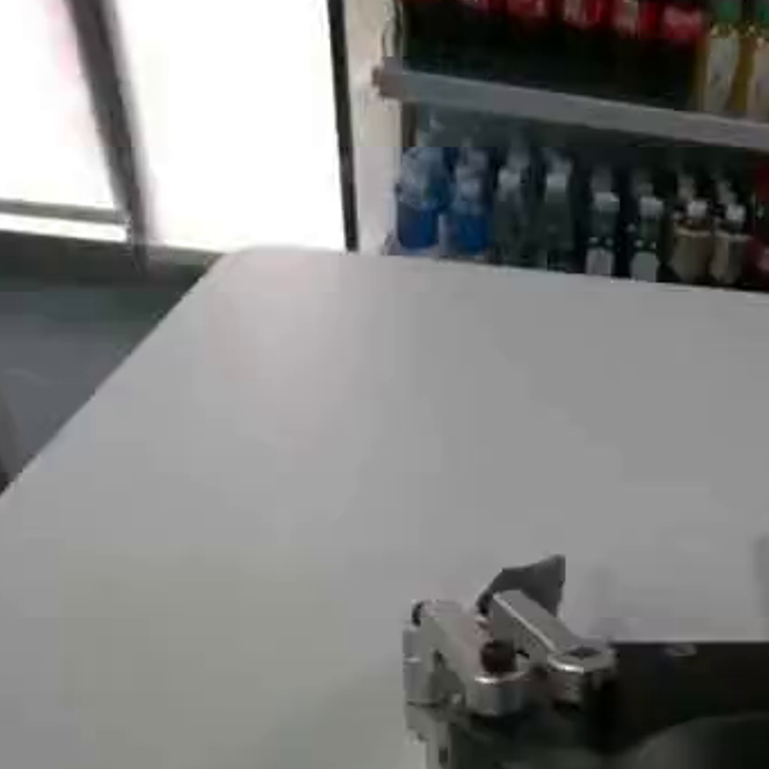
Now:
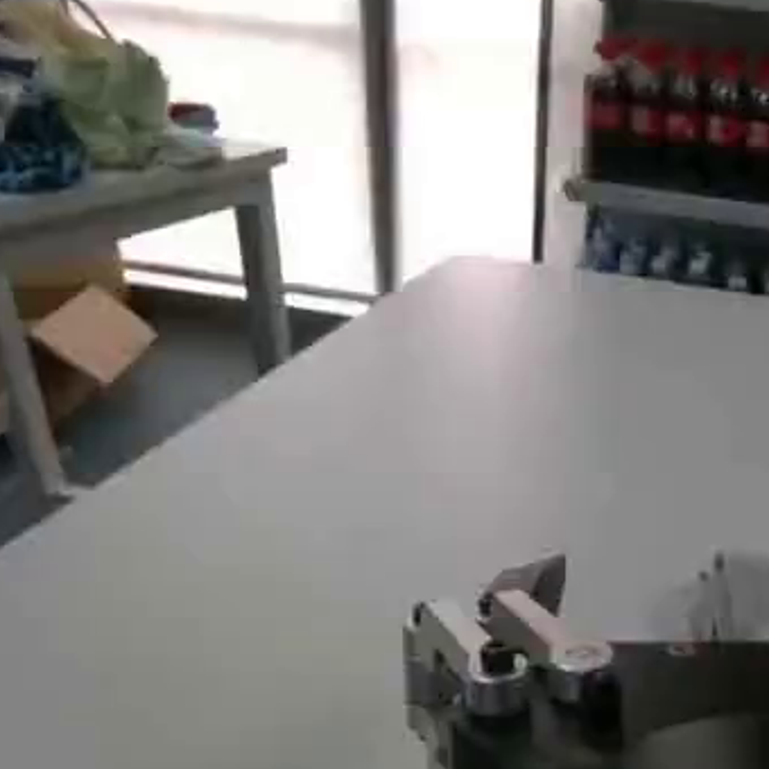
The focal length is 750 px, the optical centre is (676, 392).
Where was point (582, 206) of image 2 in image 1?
[397, 105]
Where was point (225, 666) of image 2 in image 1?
out of view
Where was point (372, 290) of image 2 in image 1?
[110, 202]
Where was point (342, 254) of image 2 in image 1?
[57, 156]
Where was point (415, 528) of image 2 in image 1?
out of view
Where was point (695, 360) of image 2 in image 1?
[701, 454]
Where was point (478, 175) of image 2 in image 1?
[243, 49]
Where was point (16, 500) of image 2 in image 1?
out of view
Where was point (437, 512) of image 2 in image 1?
out of view
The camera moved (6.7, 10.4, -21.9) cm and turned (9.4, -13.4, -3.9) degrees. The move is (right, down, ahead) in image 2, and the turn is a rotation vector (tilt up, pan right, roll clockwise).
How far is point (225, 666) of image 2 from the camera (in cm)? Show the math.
In image 1: out of view, so can't triangulate
Estimated depth ≈ 24.8 cm
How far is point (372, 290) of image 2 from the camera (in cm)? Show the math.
In image 1: (110, 202)
Lens distortion: small
With the camera's turn undone = (110, 202) rotated by (-9.4, 13.4, 3.9) degrees = (366, 318)
Disparity in y = 318 - 290 = 28 px
Pixels from centre = 318 - 392 = -74 px
Depth = (focal length * move down - pixels from centre * move ahead) / disparity = (750 * 10.4 - (-74) * (-21.9)) / 28 = (7800 - 1620.6) / 28 = 6179.4 / 28 = 220.7 cm
